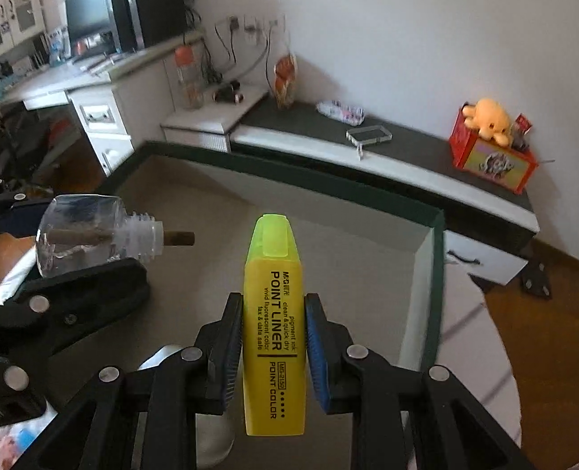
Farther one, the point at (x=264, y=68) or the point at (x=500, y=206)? the point at (x=264, y=68)
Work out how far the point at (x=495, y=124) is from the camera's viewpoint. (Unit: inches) around 26.0 inches
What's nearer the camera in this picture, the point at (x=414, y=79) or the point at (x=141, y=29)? the point at (x=141, y=29)
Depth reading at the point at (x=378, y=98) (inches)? around 37.2 inches
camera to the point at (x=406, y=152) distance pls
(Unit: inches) around 33.9 inches
